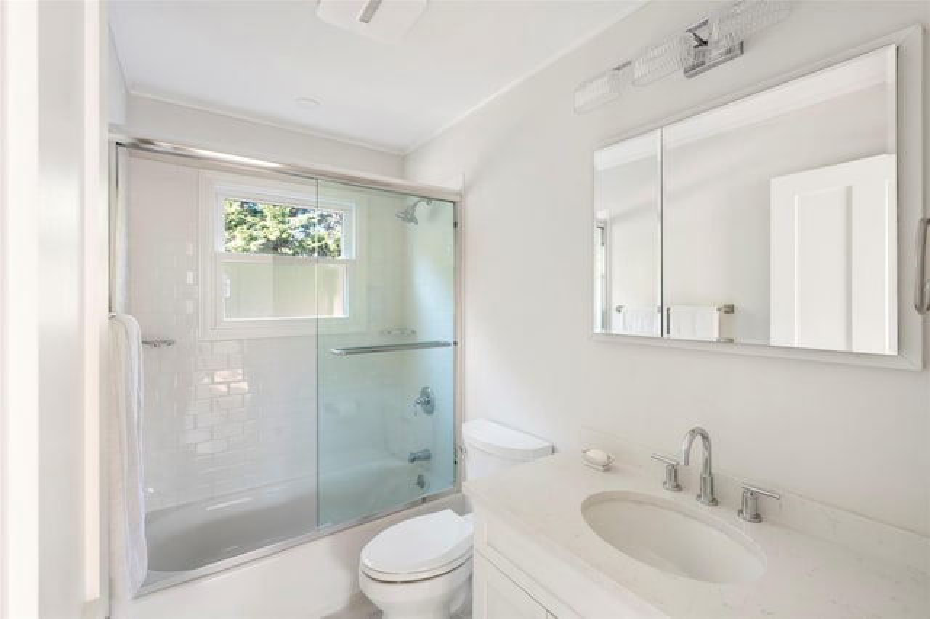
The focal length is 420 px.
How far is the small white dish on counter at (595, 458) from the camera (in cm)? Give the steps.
Opposite edges: (581, 453), (612, 463)
Actual span ~ 11.0 cm
Apparent span = sqrt((612 - 581)**2 + (463 - 453)**2) = 33 px
Depth = focal length * actual span / apparent span = 420 * 11.0 / 33 = 140.0 cm
